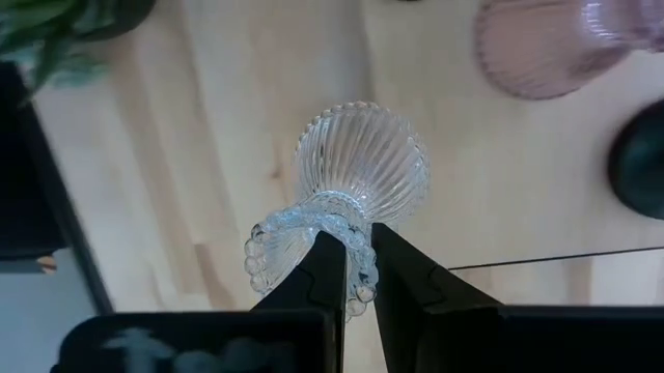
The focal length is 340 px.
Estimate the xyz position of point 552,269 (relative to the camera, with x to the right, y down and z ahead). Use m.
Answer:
(0.171, 0.063, 0.254)

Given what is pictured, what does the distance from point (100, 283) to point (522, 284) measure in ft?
1.19

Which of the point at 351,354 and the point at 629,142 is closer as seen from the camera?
the point at 629,142

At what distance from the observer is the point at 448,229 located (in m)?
0.21

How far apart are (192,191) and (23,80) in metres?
0.15

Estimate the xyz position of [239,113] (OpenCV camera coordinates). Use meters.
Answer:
(-0.064, -0.054, 0.249)

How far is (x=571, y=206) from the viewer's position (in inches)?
7.98

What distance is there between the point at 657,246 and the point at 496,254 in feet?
0.30

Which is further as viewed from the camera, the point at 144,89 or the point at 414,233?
the point at 144,89

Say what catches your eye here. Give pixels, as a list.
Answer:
- tiny clear glass holder (361, 161)

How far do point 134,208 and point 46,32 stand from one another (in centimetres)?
15.3

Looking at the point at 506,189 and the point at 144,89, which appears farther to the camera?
the point at 144,89

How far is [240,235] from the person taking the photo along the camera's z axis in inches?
10.93

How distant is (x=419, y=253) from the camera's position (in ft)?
0.28

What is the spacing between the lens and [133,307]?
1.028 feet

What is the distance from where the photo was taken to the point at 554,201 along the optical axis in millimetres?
202

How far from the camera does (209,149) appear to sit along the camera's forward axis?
26.0 cm

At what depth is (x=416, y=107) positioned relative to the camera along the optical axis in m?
0.19
